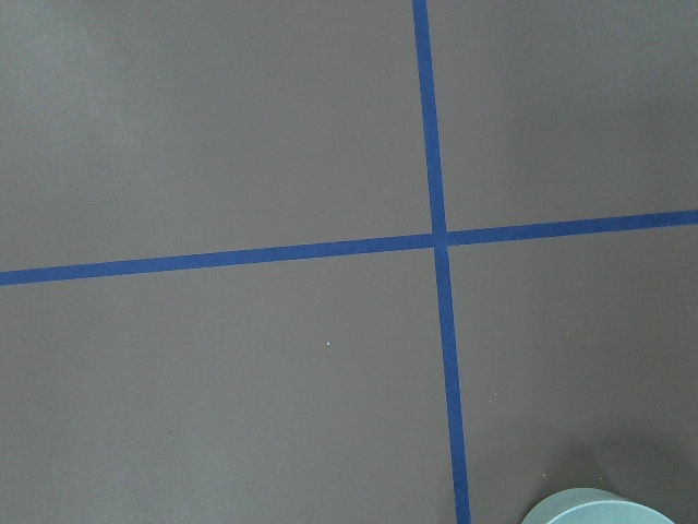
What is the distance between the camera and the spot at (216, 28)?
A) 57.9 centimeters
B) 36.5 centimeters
B
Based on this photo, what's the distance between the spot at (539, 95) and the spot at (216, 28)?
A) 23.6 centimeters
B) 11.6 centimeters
A
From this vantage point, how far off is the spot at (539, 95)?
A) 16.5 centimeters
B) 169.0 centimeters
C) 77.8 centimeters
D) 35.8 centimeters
D
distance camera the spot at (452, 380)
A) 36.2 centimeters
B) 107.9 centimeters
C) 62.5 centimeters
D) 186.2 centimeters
A
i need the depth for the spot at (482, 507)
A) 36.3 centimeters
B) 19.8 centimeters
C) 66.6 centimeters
A
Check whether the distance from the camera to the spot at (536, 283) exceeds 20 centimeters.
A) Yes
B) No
A
